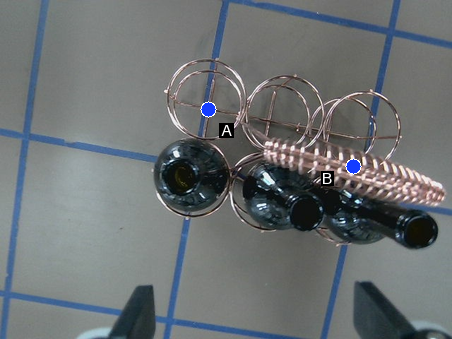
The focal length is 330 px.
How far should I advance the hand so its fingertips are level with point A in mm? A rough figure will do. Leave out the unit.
317

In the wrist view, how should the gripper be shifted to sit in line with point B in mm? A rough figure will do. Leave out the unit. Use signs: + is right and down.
+46, -61

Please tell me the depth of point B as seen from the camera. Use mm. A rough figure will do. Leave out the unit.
151

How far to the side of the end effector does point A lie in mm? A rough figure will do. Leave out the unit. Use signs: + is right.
-40

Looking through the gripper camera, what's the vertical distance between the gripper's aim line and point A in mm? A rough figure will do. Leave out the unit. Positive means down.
-116

